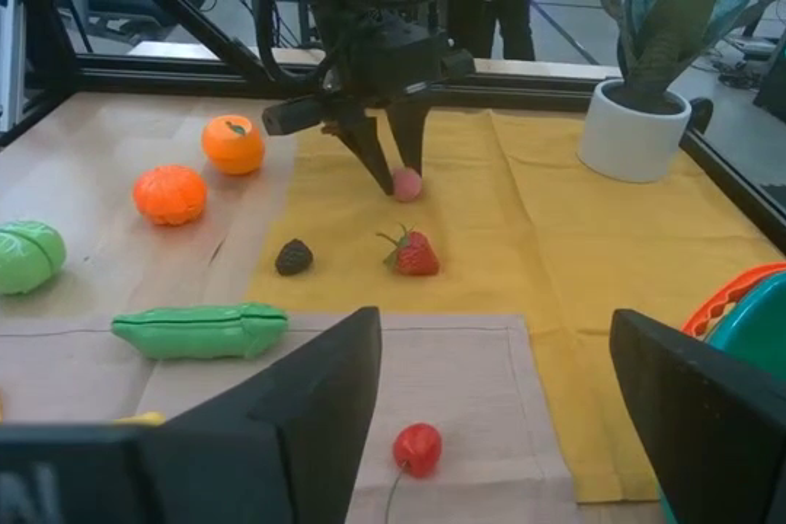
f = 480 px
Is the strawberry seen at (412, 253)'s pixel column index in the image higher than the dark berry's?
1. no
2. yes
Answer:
2
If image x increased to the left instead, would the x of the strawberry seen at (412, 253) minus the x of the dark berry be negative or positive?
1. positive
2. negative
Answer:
2
